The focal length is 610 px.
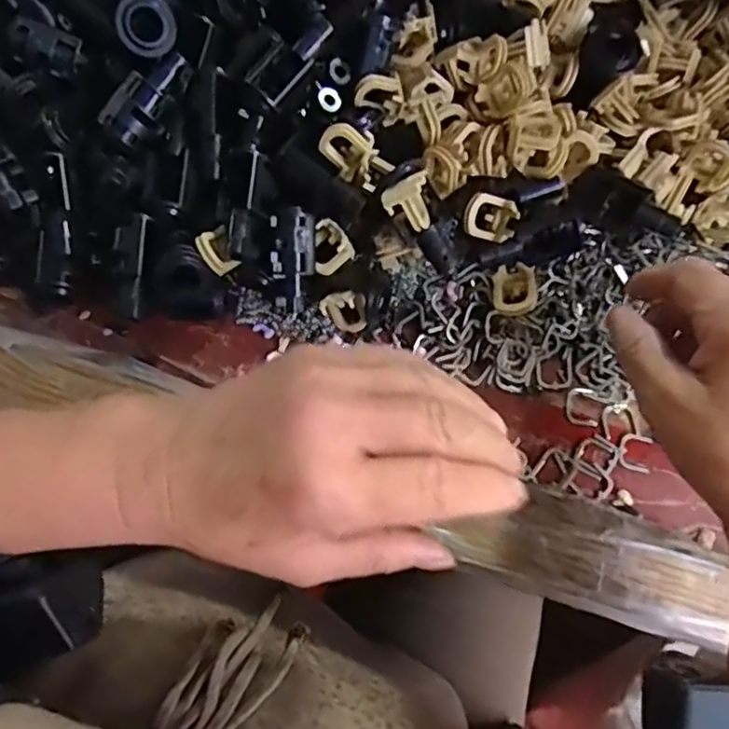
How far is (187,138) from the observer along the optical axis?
0.313 metres

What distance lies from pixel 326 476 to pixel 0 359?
231 mm

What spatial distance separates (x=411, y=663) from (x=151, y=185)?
0.312 m

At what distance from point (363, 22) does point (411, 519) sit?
0.825 feet

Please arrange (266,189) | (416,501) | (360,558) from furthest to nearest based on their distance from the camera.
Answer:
(266,189) > (360,558) > (416,501)

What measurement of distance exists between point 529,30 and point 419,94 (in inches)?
2.48

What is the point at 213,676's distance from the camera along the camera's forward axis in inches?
10.49

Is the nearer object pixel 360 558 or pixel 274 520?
pixel 274 520

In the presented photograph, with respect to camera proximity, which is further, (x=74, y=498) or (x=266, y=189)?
(x=266, y=189)

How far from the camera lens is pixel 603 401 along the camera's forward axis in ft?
1.067

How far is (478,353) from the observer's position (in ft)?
1.072

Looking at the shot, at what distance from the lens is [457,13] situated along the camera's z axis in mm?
330

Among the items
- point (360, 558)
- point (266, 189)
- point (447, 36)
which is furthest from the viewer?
point (447, 36)

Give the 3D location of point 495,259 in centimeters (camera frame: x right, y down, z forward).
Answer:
(6.7, -5.3, 31.0)

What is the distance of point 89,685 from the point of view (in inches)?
10.23

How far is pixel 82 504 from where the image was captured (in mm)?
195

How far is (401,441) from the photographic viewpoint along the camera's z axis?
181 mm

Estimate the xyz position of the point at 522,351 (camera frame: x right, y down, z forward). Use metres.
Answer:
(0.085, -0.007, 0.327)

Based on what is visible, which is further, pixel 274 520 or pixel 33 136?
pixel 33 136

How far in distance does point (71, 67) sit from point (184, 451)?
0.244 meters

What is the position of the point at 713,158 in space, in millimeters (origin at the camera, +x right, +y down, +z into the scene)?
(183, -108, 320)

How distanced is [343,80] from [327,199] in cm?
6.6

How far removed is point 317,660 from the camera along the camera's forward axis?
0.316 metres
